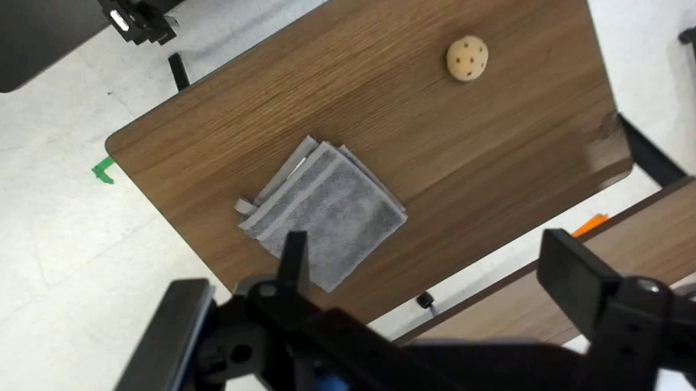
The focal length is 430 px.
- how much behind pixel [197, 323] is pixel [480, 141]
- 0.499 m
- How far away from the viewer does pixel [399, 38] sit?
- 0.533 m
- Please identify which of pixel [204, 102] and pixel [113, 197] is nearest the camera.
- Pixel [204, 102]
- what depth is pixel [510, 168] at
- 0.618 m
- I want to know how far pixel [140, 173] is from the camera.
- 0.552 m
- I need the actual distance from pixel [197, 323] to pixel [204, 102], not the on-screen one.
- 0.476 m
